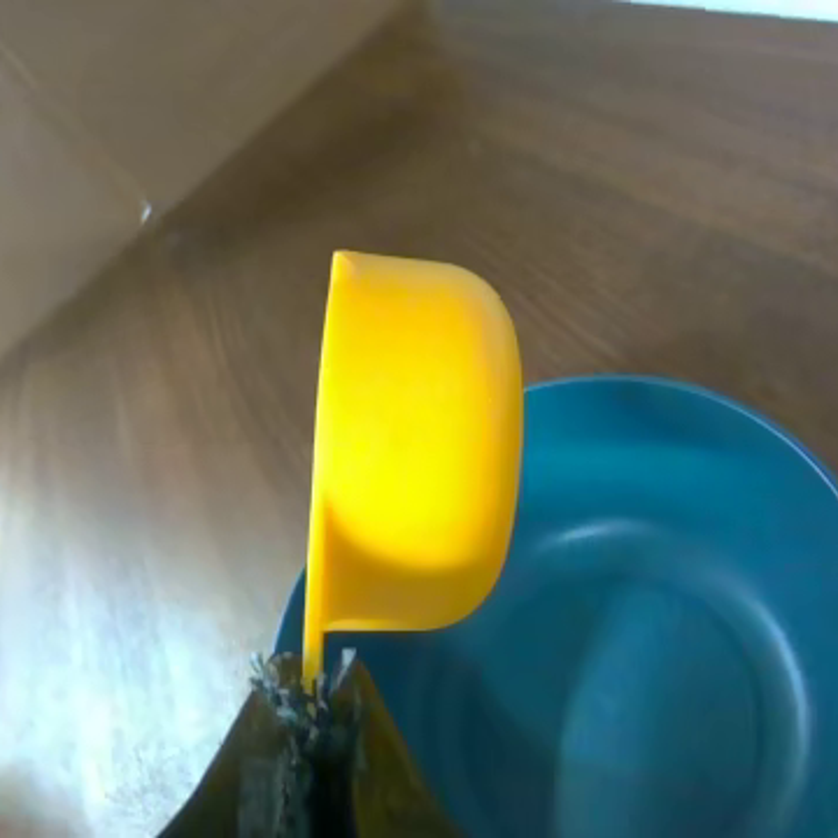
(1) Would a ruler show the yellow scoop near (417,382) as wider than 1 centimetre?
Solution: yes
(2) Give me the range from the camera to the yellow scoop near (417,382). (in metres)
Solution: Depth: 0.105 metres.
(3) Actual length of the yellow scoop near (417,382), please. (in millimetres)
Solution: Somewhere around 55 millimetres.
